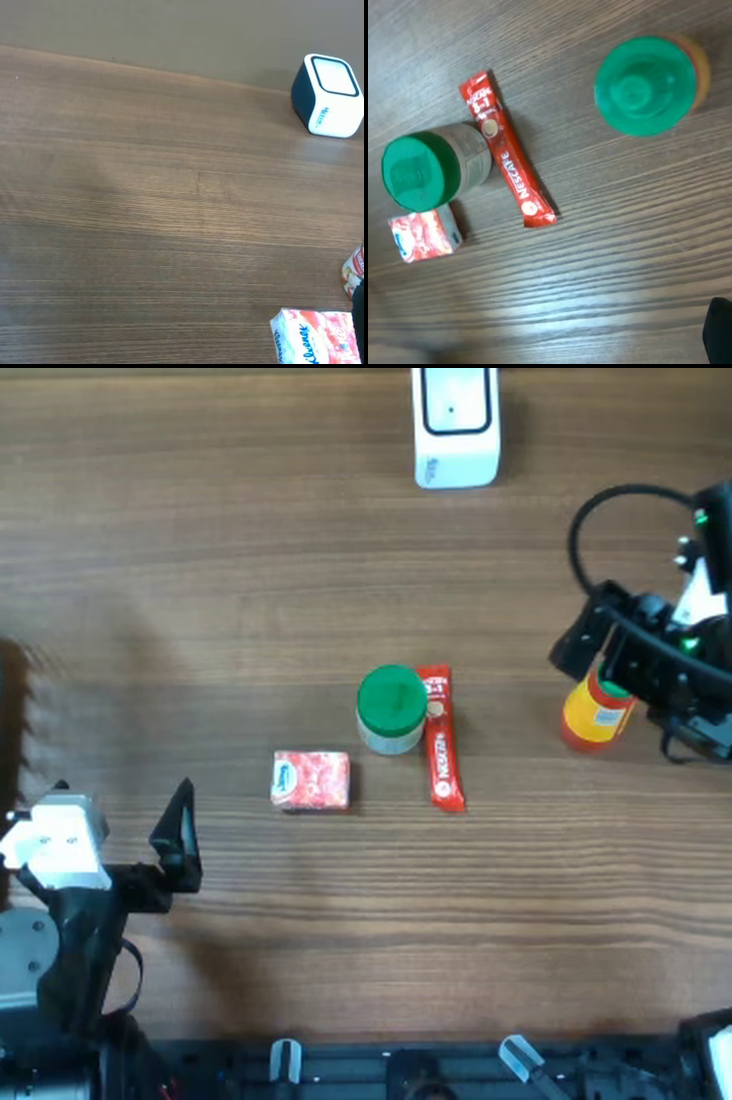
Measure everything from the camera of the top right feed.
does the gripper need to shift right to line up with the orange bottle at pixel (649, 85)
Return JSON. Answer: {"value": true}
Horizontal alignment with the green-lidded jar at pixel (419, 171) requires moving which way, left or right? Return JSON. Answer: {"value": "left"}
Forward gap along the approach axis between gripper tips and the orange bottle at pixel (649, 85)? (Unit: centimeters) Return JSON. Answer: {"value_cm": 7.1}
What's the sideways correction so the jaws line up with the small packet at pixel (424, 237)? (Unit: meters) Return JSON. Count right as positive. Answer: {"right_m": -0.111}
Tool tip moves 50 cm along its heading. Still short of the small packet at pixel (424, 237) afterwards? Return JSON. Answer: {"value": false}
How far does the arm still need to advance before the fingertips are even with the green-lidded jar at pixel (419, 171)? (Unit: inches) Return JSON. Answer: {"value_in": 7.9}
